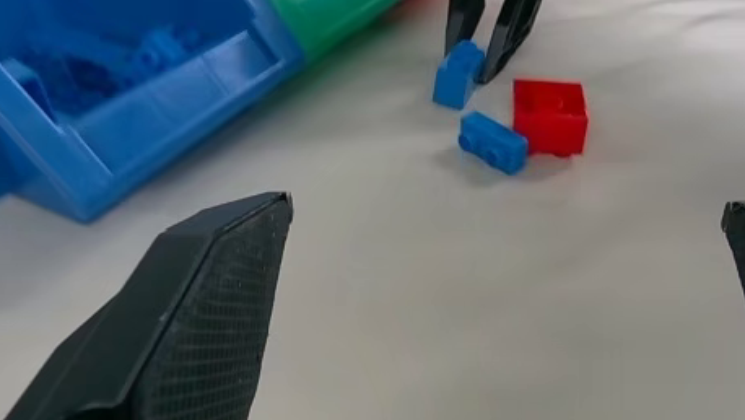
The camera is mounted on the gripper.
Q: Moving the blue bin at (108, 36) horizontally to reach the block at (552, 119): right or left?
A: right
Q: Using the wrist camera's axes, express the position of the small blue plastic brick at (487, 139) relative to the block at (552, 119) as left/right, up/down and forward/back distances. Answer in cm.
A: left by 2.7; down by 0.8; forward by 0.2
Q: Is the width of the block at (552, 119) shorter than 7.1 cm? Return a boolean.
A: true
Q: is the small blue plastic brick at (487, 139) too wide for a gripper opening of 3 cm? Return a boolean.
A: false
Q: Is the small blue plastic brick at (487, 139) down or up from the blue bin at (108, 36) as it appears in the image?
A: down
